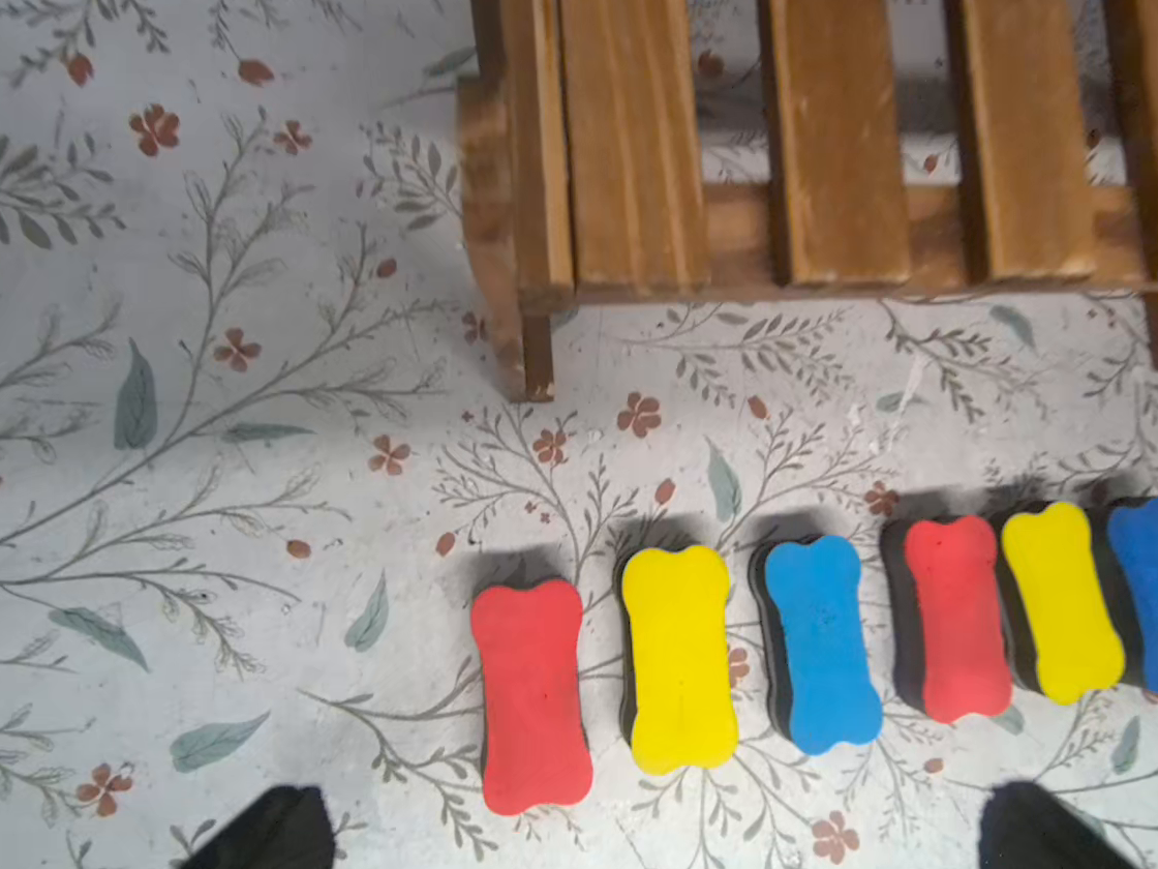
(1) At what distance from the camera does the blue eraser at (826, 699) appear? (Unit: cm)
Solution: 24.8 centimeters from the camera.
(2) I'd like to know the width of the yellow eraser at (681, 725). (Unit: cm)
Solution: It measures about 3.3 centimeters.
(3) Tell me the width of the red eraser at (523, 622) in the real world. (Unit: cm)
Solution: Around 3.1 centimeters, I'd say.
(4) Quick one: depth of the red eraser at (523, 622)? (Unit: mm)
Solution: About 232 millimeters from the camera.
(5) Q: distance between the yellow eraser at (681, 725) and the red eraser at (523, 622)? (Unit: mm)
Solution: It comes to 64 millimeters.
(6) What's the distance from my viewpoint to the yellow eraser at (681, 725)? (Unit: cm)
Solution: 23.8 centimeters.
